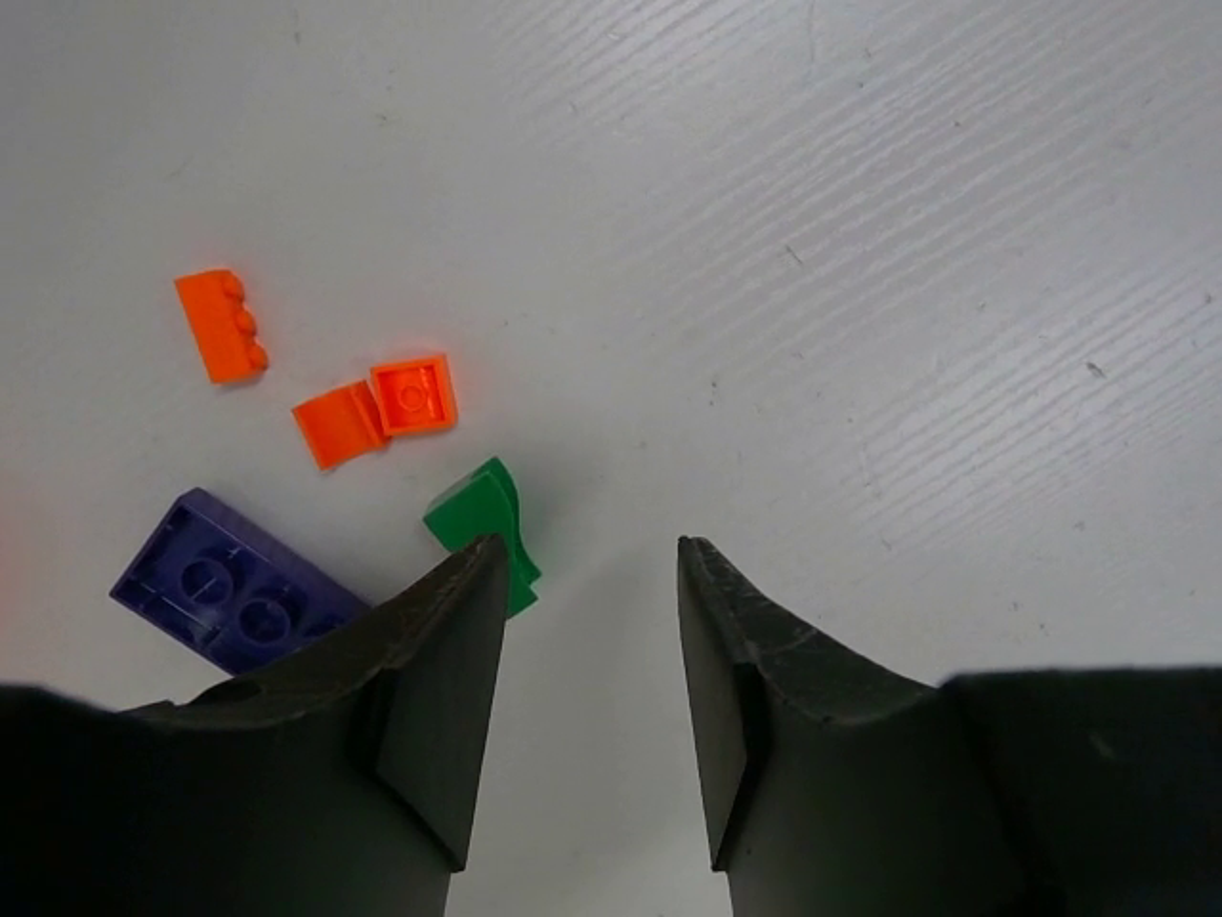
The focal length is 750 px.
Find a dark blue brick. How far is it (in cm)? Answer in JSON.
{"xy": [214, 581], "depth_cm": 17.7}
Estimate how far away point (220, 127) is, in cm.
15.9
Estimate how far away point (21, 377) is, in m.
0.17
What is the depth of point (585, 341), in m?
0.17
